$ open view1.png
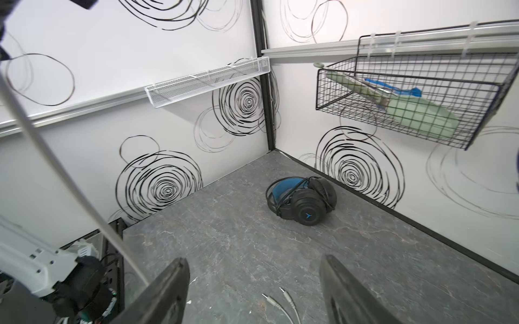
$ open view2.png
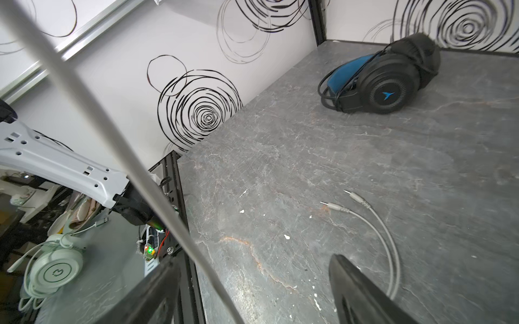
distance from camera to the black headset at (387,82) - 12.9in
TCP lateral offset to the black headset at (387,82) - 9.7in to the right
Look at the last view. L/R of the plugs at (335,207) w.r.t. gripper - Right
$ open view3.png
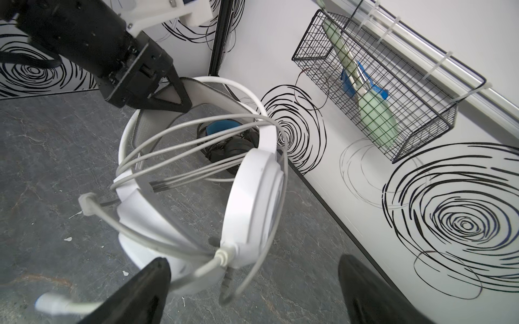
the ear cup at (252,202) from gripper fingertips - 1.5in
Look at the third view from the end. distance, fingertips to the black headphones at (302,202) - 17.1in
